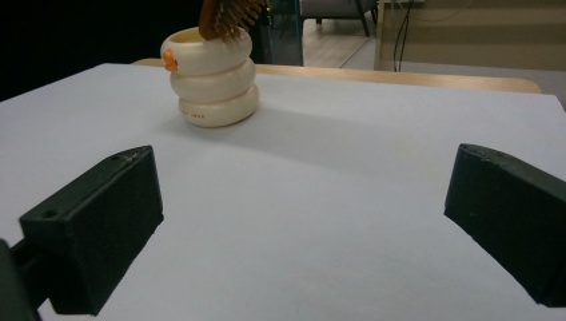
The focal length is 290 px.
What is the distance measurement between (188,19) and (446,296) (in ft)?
5.064

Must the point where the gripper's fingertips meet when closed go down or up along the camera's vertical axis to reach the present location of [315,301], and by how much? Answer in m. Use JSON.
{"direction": "down", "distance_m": 0.077}

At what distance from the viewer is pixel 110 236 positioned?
6.8 centimetres

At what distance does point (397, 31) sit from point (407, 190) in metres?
1.394

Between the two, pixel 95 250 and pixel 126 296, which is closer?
pixel 95 250

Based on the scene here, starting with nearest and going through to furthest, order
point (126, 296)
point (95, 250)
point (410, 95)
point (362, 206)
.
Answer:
point (95, 250) → point (126, 296) → point (362, 206) → point (410, 95)

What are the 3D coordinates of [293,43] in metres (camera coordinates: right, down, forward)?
(0.071, -0.793, 1.975)

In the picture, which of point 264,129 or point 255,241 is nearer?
point 255,241

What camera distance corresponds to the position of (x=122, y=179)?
0.072 meters

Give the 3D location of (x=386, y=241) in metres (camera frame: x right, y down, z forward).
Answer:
(0.071, 0.056, 0.198)

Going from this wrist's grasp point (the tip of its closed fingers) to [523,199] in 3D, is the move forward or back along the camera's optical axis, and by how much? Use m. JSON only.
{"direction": "back", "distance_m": 0.044}

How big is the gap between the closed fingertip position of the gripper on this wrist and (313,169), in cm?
15.9

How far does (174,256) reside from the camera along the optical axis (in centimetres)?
20.7

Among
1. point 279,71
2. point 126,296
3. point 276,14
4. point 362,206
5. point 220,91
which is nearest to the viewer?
point 126,296

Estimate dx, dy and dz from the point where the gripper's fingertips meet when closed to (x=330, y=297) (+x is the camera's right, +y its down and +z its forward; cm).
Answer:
(1.9, 7.5, 5.9)

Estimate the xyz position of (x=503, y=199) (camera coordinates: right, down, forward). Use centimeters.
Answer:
(5.6, 1.0, 7.3)

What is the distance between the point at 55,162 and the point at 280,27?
65.62 inches

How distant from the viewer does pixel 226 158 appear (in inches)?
11.78

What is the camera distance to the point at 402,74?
482 mm

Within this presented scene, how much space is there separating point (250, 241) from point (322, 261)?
2.11 inches

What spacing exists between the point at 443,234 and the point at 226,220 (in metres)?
0.158

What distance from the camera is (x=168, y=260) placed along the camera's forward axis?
20.4 cm

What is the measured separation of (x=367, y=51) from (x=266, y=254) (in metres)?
2.870

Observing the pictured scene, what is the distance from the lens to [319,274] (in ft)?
0.602

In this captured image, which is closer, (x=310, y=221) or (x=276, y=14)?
(x=310, y=221)

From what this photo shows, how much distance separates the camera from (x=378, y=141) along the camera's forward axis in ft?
0.972

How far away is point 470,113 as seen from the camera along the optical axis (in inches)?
12.64
